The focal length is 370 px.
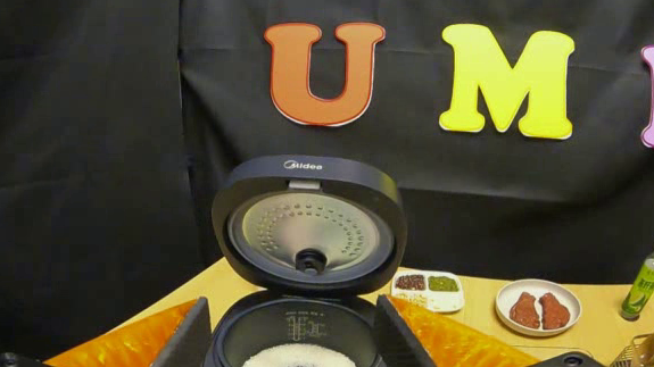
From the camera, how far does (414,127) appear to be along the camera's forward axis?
836mm

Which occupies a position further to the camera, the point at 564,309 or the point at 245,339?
the point at 564,309

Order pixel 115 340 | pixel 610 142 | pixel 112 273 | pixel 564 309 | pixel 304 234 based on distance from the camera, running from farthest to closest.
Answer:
pixel 112 273
pixel 610 142
pixel 564 309
pixel 304 234
pixel 115 340

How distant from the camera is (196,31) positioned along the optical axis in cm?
89.3

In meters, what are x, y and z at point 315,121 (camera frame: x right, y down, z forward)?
(-0.028, -0.178, 0.900)

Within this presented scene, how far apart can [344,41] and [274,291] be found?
67.7 centimetres

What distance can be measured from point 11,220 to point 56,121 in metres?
0.294

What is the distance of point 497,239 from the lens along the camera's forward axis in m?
0.832

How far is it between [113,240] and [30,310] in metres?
0.341

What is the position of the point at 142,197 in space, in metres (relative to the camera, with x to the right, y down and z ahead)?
(-0.497, 0.052, 0.895)

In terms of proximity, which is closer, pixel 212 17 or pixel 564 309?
pixel 564 309

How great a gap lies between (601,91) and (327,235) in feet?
2.570

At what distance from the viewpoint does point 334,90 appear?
2.869 ft

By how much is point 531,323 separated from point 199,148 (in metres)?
0.955

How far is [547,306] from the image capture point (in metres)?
0.585

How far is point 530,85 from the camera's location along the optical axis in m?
0.722

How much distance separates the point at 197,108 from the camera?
955 mm

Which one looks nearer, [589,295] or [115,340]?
[115,340]

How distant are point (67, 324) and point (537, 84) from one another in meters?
1.382

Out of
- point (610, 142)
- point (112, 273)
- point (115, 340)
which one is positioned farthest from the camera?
point (112, 273)

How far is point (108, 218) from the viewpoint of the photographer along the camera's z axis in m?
0.819

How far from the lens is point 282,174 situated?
334mm

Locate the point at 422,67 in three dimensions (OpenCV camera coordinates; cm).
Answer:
(23.1, -30.5, 79.5)
